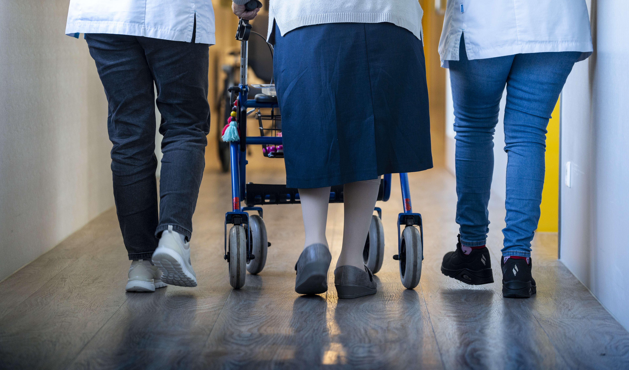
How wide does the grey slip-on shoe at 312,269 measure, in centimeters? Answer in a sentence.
The span of the grey slip-on shoe at 312,269 from edge to edge is 9.9 cm.

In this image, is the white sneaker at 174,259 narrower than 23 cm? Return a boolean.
True

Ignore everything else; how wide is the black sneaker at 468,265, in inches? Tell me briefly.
The width of the black sneaker at 468,265 is 4.3 in.

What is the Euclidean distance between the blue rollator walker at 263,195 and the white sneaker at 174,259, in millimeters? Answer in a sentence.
The blue rollator walker at 263,195 and the white sneaker at 174,259 are 559 mm apart.

